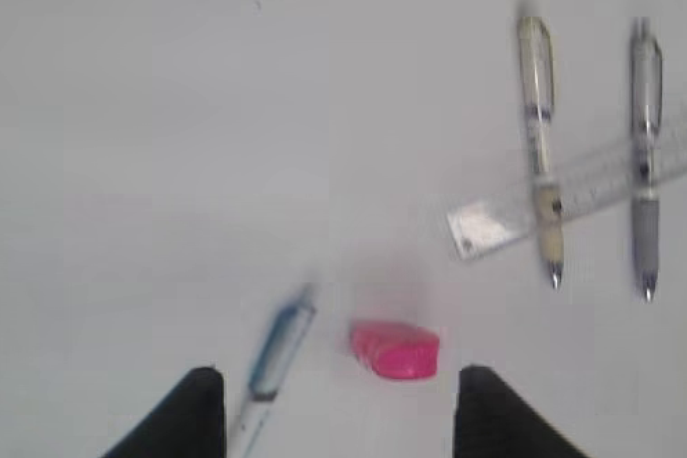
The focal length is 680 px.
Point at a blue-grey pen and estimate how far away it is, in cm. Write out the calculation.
Location: (647, 58)
Opposite edges: (646, 21), (646, 300)
Size in the image = 300 - 21 = 279 px
Physical size ~ 14.1 cm
Depth = focal length * physical size / size in the image = 680 * 14.1 / 279 = 34.4 cm
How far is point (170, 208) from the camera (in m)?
0.31
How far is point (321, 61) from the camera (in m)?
0.32
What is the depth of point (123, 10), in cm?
29.8
